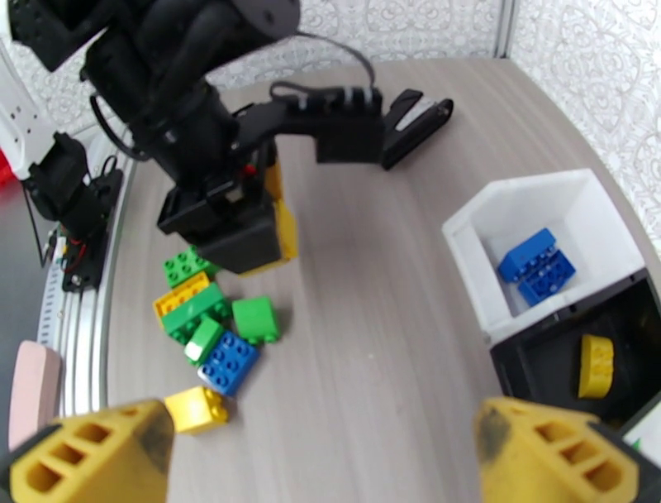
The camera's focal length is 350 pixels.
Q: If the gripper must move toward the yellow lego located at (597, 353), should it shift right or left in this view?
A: Right
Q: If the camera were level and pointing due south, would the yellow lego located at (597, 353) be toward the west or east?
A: West
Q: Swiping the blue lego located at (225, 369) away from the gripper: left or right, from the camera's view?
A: Left
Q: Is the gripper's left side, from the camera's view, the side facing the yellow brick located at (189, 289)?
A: Yes
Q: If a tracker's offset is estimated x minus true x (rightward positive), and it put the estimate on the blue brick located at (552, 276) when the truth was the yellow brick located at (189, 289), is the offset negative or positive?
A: Positive
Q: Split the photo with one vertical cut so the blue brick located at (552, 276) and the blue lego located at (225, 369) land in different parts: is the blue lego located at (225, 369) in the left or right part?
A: Left
